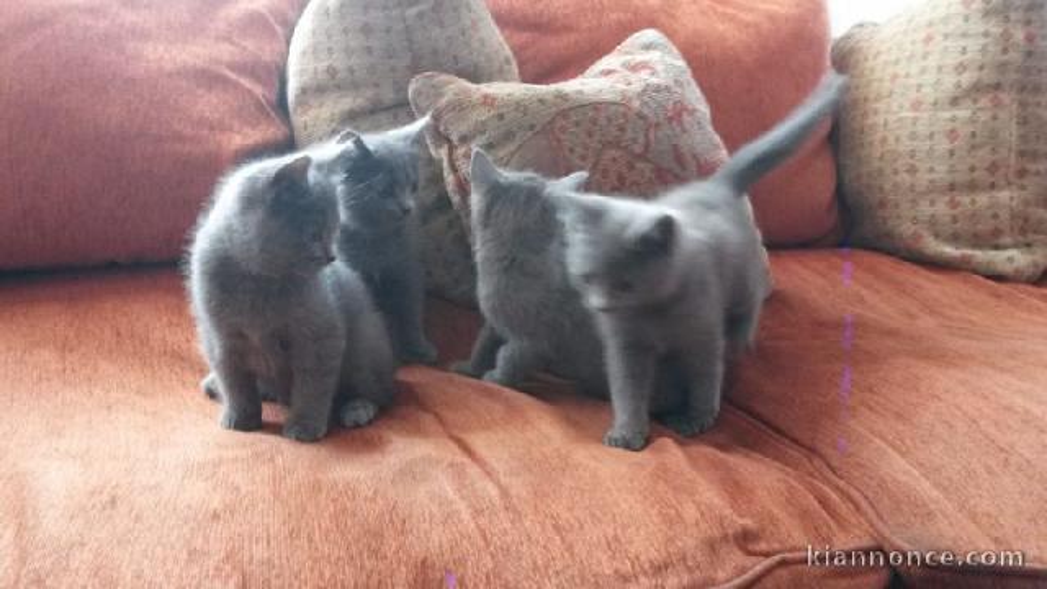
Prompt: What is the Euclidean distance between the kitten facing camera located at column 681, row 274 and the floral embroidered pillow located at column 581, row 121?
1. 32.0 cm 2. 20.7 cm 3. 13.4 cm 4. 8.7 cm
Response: 2

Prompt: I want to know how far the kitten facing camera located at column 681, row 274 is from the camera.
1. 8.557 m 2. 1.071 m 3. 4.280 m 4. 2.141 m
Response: 2

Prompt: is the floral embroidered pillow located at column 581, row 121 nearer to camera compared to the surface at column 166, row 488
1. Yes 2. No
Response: 2

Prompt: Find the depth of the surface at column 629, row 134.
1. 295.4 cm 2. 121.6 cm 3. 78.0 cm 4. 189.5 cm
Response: 2

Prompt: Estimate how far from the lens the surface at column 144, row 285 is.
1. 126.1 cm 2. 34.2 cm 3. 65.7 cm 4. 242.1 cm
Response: 1

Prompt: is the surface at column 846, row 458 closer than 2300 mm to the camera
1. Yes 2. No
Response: 1

